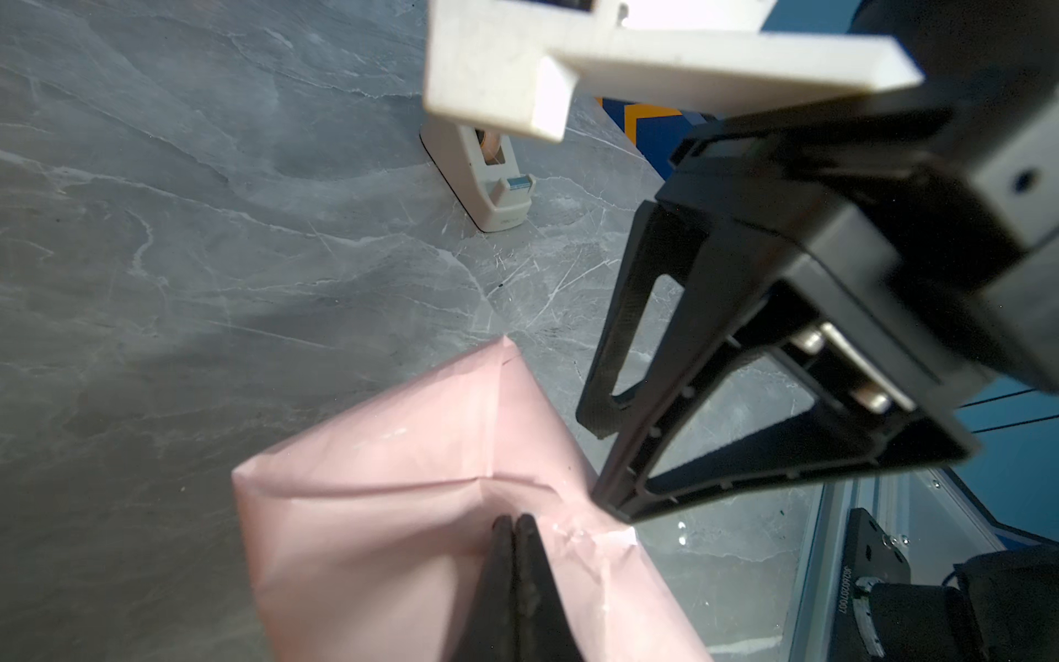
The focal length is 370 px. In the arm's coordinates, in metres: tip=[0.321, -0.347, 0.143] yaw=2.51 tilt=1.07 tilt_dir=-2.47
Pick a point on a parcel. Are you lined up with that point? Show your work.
Parcel: pixel (400, 516)
Spot straight below the gripper: (404, 555)
Offset right in the picture ≈ -0.029 m
Offset up in the picture ≈ 0.005 m
Picture right, in the arm's axes = (cos(yaw), sin(yaw)) = (cos(2.51), sin(2.51)) = (-0.807, 0.590)
Picture up, in the arm's axes = (-sin(yaw), cos(yaw)) = (-0.590, -0.807)
Move = offset right * picture right + offset up * picture up = -0.029 * (-0.807, 0.590) + 0.005 * (-0.590, -0.807) = (0.020, -0.021) m
Target = tip + move = (0.321, -0.347) + (0.020, -0.021) = (0.341, -0.368) m
Distance to move = sqrt(0.020^2 + (-0.021)^2) = 0.029 m
Lined up (within 0.02 m)? 0.029 >= 0.02, so no
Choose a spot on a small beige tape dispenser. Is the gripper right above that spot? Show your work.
Small beige tape dispenser: pixel (487, 172)
Spot straight below the gripper: (404, 555)
Offset right in the picture ≈ 0.024 m
Offset up in the picture ≈ 0.260 m
Picture right, in the arm's axes = (cos(yaw), sin(yaw)) = (cos(2.51), sin(2.51)) = (-0.807, 0.590)
Picture up, in the arm's axes = (-sin(yaw), cos(yaw)) = (-0.590, -0.807)
Move = offset right * picture right + offset up * picture up = 0.024 * (-0.807, 0.590) + 0.260 * (-0.590, -0.807) = (-0.173, -0.196) m
Target = tip + move = (0.321, -0.347) + (-0.173, -0.196) = (0.148, -0.543) m
Distance to move = sqrt((-0.173)^2 + (-0.196)^2) = 0.261 m
Lined up (within 0.02 m)? 0.261 >= 0.02, so no
